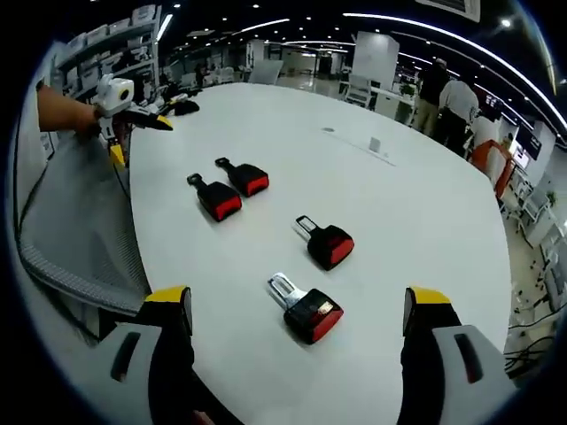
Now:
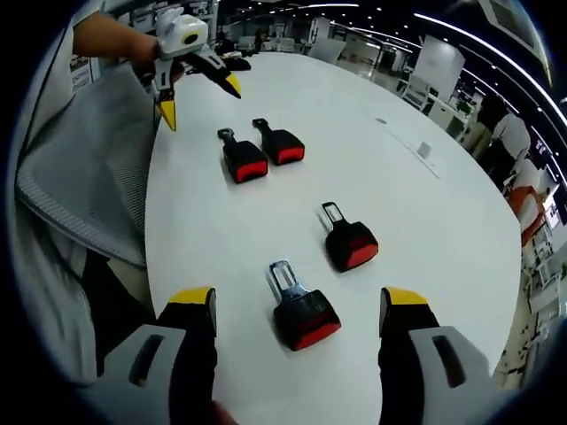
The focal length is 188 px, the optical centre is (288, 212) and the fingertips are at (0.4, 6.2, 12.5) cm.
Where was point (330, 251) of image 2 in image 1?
[314, 255]
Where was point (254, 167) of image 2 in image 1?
[230, 204]
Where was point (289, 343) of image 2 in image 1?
[304, 339]
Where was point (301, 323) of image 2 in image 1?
[310, 319]
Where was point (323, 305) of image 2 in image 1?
[324, 300]
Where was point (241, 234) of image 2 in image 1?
[234, 262]
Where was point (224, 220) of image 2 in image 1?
[216, 255]
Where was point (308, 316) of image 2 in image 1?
[314, 312]
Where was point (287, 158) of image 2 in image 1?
[255, 188]
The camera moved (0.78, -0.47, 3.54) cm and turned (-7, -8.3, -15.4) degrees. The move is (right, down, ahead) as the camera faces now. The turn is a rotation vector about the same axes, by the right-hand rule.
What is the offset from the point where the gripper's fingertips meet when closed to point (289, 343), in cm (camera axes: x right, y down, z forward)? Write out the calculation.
Match in image 1: (304, 339)
Lens distortion: noticeable, but triangulation still works here
Without the rotation = (304, 339) rotated by (7, 8.3, 15.4) degrees = (300, 312)
Shift in y = 312 - 343 = -31 px
Pixels from centre = 312 - 212 = 100 px
Depth = (focal length * move down - pixels from centre * move ahead) / shift = (188 * (-0.47) - 100 * 3.54) / (-31) = (-88.36 - 354) / (-31) = -442.36 / (-31) = 14.3 cm
Right of the camera ≈ 0.1 cm
Down from the camera ≈ 12.0 cm
Offset = (right, down, depth) - fingertips = (0.1, 12.0, 14.3) - (0.4, 6.2, 12.5) = (-0.3, 5.8, 1.8) cm
If I closed now, would that point be between the fingertips? no
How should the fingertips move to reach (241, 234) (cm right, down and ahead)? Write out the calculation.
Match in image 1: (234, 262)
Lens distortion: too large to triangulate
Estimated depth ≈ 21.2 cm
Right of the camera = (x - centre x) * depth / focal length = (241 - 288) * 21.2 / 188 = -5.3 cm
Down from the camera = (y - centre y) * depth / focal length = (234 - 212) * 21.2 / 188 = 2.5 cm
Offset = (right, down, depth) - fingertips = (-5.3, 2.5, 21.2) - (0.4, 6.2, 12.5) = (-5.7, -3.7, 8.7) cm
If I closed now, would that point be between the fingertips? no
